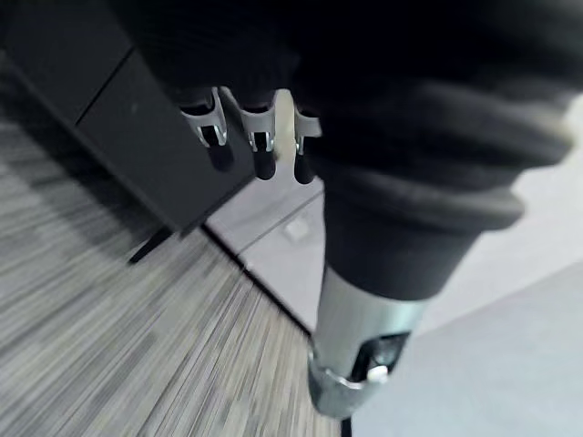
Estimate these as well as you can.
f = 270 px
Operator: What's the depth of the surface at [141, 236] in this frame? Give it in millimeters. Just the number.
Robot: 975
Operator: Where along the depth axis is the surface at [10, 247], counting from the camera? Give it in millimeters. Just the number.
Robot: 626
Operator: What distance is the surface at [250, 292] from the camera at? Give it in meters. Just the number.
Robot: 1.265
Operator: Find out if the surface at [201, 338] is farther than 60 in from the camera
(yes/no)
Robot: no
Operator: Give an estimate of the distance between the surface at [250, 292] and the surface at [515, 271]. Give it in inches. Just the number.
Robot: 41.8
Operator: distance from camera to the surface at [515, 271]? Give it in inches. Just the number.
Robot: 40.1
